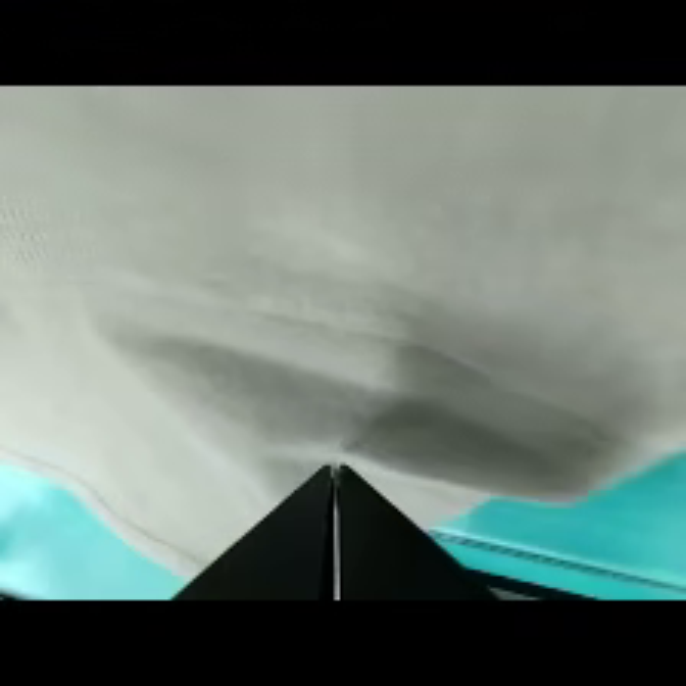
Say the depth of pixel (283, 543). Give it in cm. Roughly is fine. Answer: 12 centimetres.
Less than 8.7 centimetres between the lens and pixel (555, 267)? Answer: No.
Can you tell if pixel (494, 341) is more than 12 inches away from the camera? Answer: No.
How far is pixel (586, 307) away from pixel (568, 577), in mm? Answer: 103 millimetres.
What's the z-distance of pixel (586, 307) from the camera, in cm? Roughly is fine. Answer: 15 centimetres.
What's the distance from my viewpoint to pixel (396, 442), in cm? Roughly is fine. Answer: 20 centimetres.
